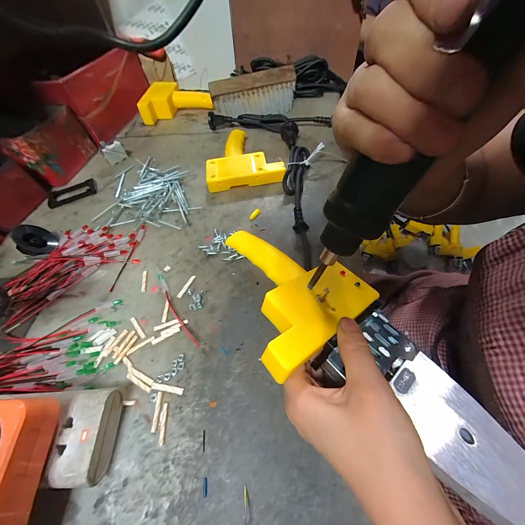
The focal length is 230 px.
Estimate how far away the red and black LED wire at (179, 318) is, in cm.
25.7
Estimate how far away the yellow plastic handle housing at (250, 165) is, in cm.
40.1
